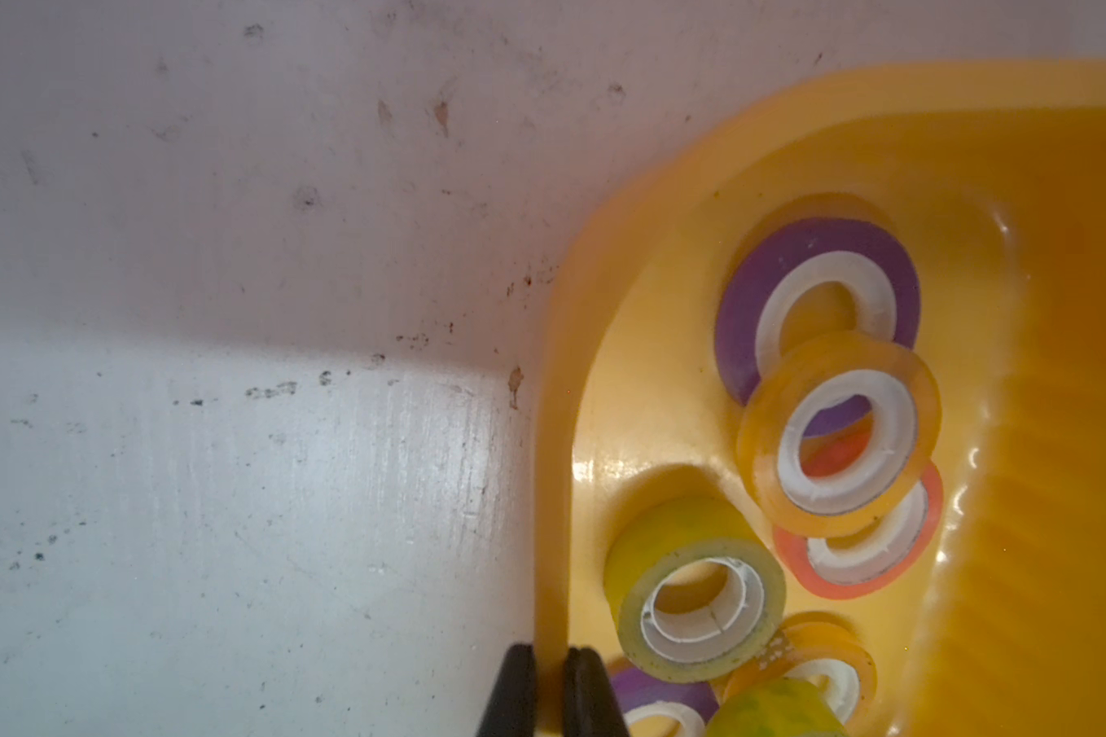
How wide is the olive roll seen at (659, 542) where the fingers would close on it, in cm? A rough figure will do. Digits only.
5
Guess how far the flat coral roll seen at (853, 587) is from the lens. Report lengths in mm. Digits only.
178
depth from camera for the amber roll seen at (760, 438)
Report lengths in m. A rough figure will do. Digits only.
0.15
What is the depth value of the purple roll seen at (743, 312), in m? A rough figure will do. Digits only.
0.14
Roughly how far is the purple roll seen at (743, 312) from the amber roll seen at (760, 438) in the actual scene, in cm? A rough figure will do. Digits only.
3
